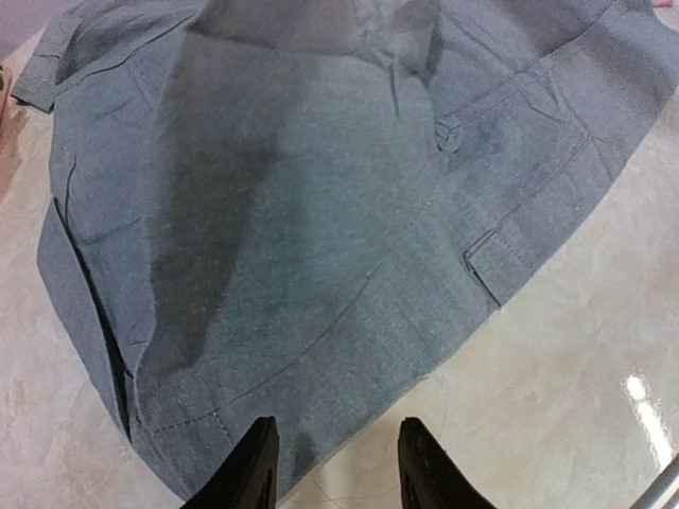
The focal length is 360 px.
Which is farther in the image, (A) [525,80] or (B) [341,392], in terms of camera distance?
(A) [525,80]

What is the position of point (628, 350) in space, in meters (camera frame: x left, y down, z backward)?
(-0.162, 0.056, -0.150)

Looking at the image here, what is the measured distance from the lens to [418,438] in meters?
0.08

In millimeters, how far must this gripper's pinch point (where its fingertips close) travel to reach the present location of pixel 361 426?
62

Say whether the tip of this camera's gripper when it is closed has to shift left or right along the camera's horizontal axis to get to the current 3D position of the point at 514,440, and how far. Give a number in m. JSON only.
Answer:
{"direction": "right", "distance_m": 0.084}

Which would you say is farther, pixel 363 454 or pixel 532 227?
pixel 532 227

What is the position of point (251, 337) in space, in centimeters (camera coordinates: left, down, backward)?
(3.8, 3.9, -15.4)

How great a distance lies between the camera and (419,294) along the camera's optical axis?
0.535 feet

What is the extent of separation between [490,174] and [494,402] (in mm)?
118

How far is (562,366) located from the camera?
15.2 cm

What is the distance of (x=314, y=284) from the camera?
163mm

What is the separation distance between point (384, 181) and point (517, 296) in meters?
0.09

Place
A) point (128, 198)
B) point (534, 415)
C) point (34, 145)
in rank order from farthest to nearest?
point (34, 145) → point (128, 198) → point (534, 415)

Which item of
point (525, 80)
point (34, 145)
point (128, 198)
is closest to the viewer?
point (128, 198)

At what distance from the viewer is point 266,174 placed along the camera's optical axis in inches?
6.77

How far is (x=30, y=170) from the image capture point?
0.22m

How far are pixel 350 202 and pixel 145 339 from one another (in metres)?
0.12

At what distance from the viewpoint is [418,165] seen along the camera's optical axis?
18.1 cm

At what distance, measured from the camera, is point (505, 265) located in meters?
0.17

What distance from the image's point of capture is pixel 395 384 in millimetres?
152

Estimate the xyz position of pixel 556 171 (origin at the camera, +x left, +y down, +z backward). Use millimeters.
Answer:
(-127, -45, -179)

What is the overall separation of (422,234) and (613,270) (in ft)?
0.39

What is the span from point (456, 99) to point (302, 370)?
0.574ft

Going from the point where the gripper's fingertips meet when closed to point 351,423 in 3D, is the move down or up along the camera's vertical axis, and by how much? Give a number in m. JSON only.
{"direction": "down", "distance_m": 0.025}

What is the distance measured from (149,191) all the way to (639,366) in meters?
0.28

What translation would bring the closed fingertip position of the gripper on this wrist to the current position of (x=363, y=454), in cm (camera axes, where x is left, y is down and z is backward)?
(-1.2, 4.0, -5.2)

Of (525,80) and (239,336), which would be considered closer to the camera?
(239,336)
